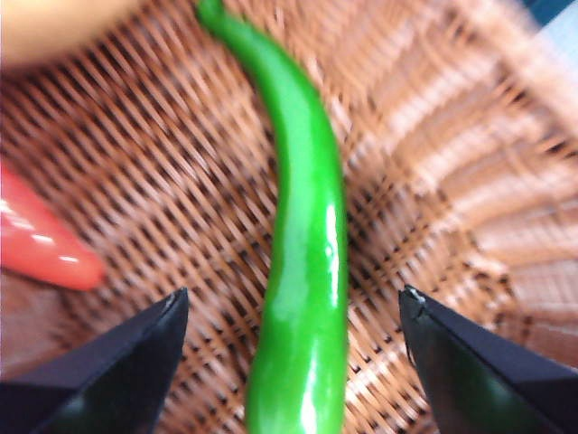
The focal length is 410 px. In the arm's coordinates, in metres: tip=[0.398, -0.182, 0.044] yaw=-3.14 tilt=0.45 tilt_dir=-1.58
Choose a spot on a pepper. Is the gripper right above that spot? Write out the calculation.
Pepper: at (302, 245)
Where the gripper would land: (295, 300)
Gap right in the picture ≈ 0.002 m
Gap up in the picture ≈ 0.018 m
Picture right, in the arm's axes = (cos(yaw), sin(yaw)) = (cos(-3.14), sin(-3.14)) = (-1.000, -0.002)
Picture up, in the arm's axes = (-sin(yaw), cos(yaw)) = (0.002, -1.000)
Move = gap right × picture right + gap up × picture up = 0.002 × (-1.000, -0.002) + 0.018 × (0.002, -1.000) = (-0.002, -0.018) m
Goal = tip + move = (0.398, -0.182) + (-0.002, -0.018) = (0.396, -0.200) m
Length of the move = √((-0.002)² + (-0.018)²) = 0.018 m
Lined up (within 0.02 m)? 0.018 < 0.02, so yes
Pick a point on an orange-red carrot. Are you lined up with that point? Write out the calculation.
Orange-red carrot: at (41, 245)
Where the gripper would land: (295, 300)
Gap right in the picture ≈ -0.082 m
Gap up in the picture ≈ 0.018 m
Picture right, in the arm's axes = (cos(yaw), sin(yaw)) = (cos(-3.14), sin(-3.14)) = (-1.000, -0.002)
Picture up, in the arm's axes = (-sin(yaw), cos(yaw)) = (0.002, -1.000)
Move = gap right × picture right + gap up × picture up = -0.082 × (-1.000, -0.002) + 0.018 × (0.002, -1.000) = (0.082, -0.018) m
Goal = tip + move = (0.398, -0.182) + (0.082, -0.018) = (0.480, -0.200) m
Length of the move = √(0.082² + (-0.018)²) = 0.084 m
Lined up (within 0.02 m)? 0.084 ≥ 0.02, so no
